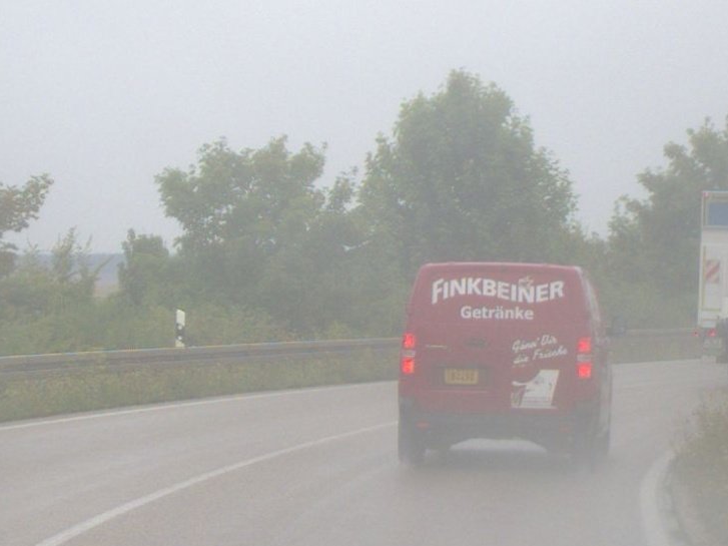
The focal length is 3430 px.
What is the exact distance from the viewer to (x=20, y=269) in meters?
51.9

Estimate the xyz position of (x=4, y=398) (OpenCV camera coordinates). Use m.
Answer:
(-4.12, 1.42, 39.14)

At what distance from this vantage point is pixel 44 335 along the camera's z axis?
5235cm

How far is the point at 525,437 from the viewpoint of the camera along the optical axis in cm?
3092

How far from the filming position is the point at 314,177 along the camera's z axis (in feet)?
225

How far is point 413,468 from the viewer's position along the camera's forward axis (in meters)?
30.8

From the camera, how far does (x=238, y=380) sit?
167 feet

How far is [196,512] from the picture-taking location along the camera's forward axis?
2433 cm

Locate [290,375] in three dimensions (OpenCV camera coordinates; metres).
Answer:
(-1.14, 1.58, 53.70)

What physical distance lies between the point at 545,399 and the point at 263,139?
3884 cm

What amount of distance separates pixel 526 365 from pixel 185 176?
38.9m

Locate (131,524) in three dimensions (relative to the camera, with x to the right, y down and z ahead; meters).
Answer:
(-1.56, 1.67, 22.97)

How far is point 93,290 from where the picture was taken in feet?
214

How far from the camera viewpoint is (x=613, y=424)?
30.9m
